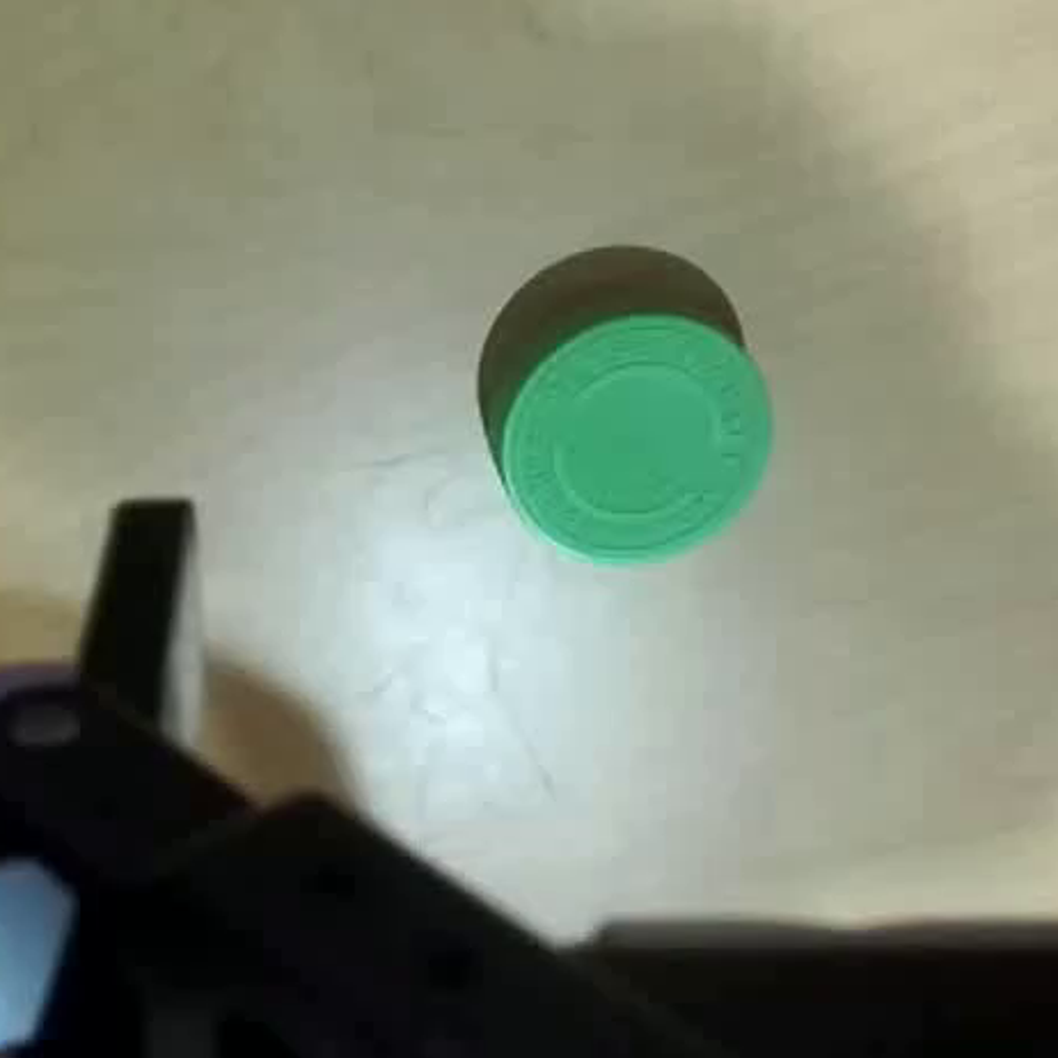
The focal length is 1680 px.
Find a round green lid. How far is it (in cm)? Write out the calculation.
Pixel: (637, 417)
Endpoints: (498, 438), (770, 438)
Apparent size = 770 - 498 = 272 px
Actual size: about 6.9 cm
Distance from the camera = focal length * actual size / apparent size = 1680 * 6.9 / 272 = 42.6 cm
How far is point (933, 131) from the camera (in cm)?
41.3
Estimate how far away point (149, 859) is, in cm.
9.6
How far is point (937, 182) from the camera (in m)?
0.418
